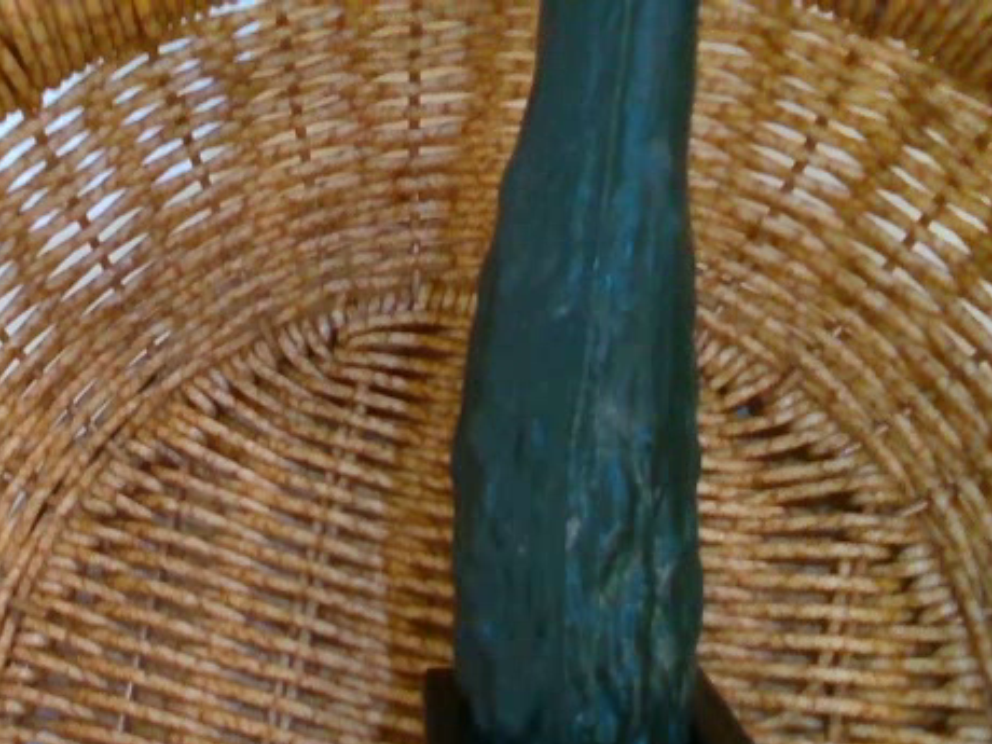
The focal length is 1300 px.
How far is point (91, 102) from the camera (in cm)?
22.1
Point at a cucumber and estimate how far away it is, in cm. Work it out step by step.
Position in the image: (583, 499)
Endpoints: (453, 472), (699, 470)
Size in the image = sqrt((699 - 453)^2 + (472 - 470)^2) = 246 px
True size ≈ 2.9 cm
Distance = focal length * true size / size in the image = 1300 * 2.9 / 246 = 15.3 cm
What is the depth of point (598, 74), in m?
0.153
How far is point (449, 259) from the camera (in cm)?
25.0
